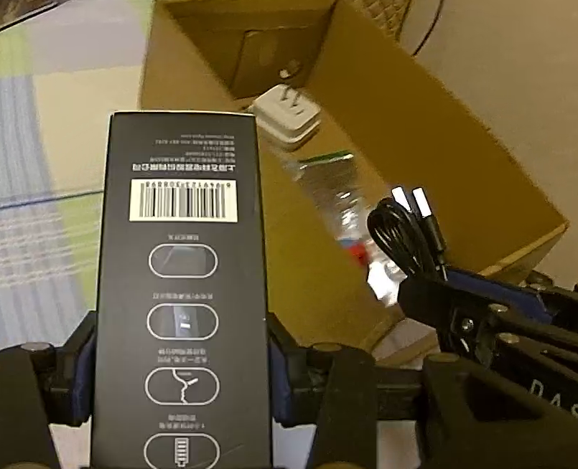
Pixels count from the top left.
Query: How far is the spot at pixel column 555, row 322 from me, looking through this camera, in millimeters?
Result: ~193mm.
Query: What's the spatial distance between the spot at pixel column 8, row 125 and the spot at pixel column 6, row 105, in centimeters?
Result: ~3.2cm.
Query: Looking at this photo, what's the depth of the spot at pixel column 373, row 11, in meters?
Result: ~0.960m.
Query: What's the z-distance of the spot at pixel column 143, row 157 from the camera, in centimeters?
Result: ~13.8cm.
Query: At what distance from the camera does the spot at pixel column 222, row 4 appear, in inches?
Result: ~17.8in.
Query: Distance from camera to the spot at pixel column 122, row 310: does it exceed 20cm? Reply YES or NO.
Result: NO.
